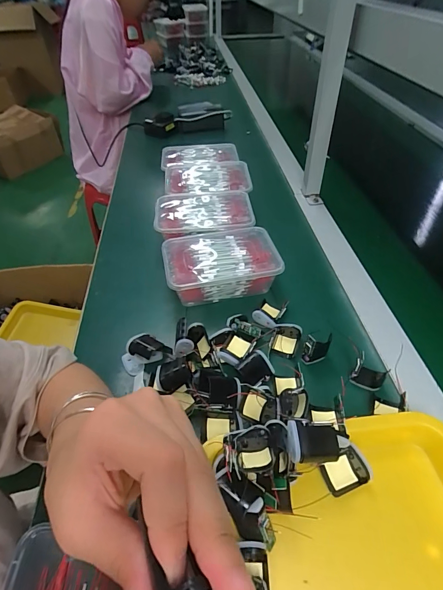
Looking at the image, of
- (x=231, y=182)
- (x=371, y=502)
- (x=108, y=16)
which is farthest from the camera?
(x=108, y=16)

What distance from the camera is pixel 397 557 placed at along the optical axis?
0.942 feet

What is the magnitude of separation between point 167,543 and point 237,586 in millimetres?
26

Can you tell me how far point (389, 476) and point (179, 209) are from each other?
48.2cm

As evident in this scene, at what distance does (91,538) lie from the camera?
5.24 inches

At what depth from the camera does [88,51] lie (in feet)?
3.188

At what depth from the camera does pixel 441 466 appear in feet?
1.057

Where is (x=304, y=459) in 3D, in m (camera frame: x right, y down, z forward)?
(0.074, 0.147, 0.302)

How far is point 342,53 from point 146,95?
30.53 inches

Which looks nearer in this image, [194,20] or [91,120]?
[91,120]

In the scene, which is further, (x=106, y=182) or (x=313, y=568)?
(x=106, y=182)

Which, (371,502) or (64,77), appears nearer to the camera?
(371,502)

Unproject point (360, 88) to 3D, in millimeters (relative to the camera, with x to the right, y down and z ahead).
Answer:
(421, -627, 1021)

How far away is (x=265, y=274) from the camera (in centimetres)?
47.0

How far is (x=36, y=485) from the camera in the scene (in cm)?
44.9

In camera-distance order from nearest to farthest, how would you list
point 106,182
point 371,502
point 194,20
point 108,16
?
point 371,502 → point 108,16 → point 106,182 → point 194,20

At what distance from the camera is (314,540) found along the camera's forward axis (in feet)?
0.974

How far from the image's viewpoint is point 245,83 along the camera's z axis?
4.367 ft

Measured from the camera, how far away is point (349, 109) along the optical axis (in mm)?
1115

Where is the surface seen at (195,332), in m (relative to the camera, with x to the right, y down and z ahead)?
(-0.033, 0.049, 0.439)

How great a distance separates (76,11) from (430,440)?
3.992ft

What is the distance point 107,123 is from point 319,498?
1.221 m

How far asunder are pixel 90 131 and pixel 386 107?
971mm
